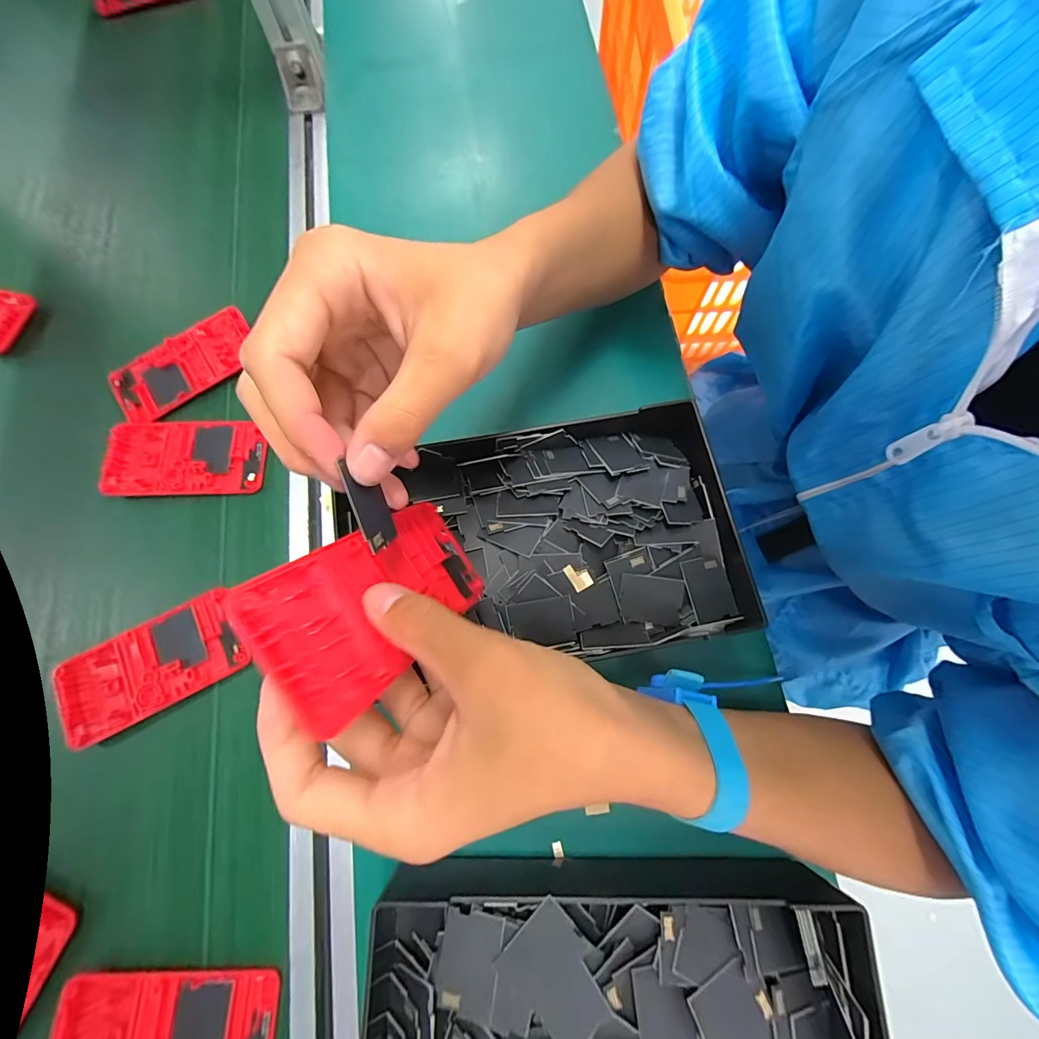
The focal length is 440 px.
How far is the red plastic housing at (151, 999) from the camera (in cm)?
24.9
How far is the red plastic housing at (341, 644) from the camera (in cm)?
19.7
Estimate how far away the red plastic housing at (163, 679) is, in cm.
30.8
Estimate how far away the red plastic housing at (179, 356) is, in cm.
37.5
